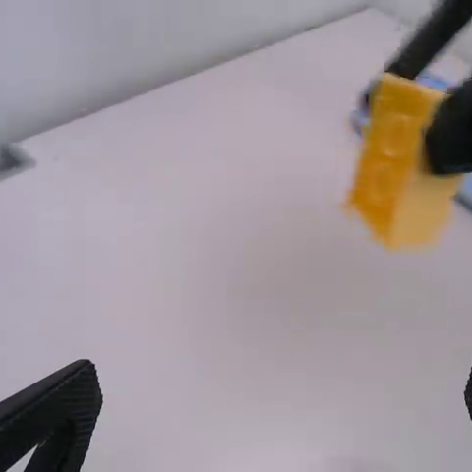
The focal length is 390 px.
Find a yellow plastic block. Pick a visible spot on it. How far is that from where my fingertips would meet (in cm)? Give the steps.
Where the fingertips would meet: pixel (284, 379), depth ≈ 9.5 cm
Yellow plastic block: pixel (397, 197), depth ≈ 11.0 cm
Forward = object depth - fingertip depth = 11.0 - 9.5 = 1.5 cm
Right of the fingertips ≈ 3.3 cm
Down from the fingertips ≈ -4.7 cm
Total distance = sqrt(forward^2 + right^2 + down^2) = sqrt(1.5^2 + 3.3^2 + (-4.7)^2) = 5.9 cm
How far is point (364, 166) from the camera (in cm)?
11.8
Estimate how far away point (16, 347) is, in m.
0.234
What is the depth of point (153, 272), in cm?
29.2
